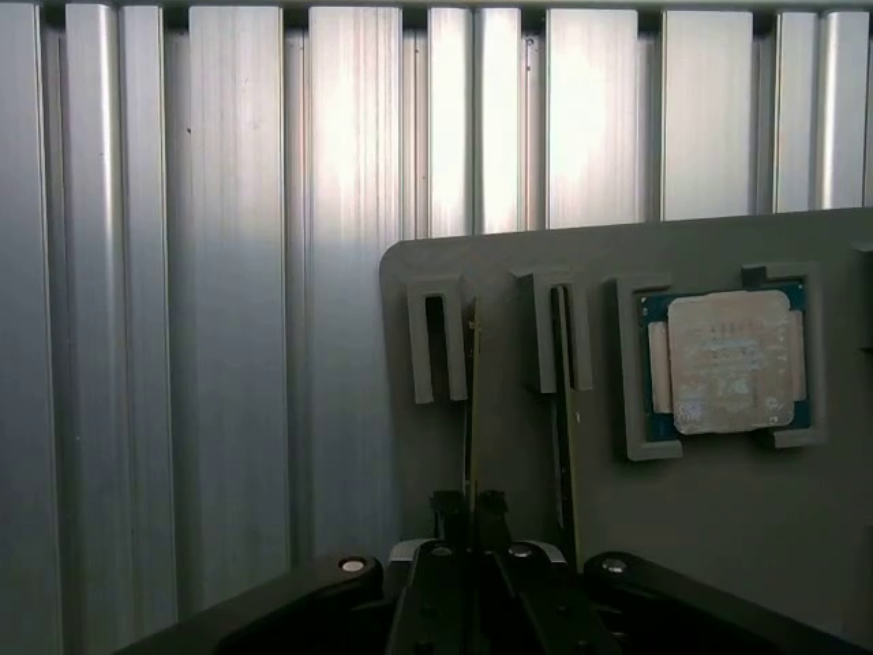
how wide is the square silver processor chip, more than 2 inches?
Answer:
Nope
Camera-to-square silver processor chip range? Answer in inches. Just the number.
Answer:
6.4
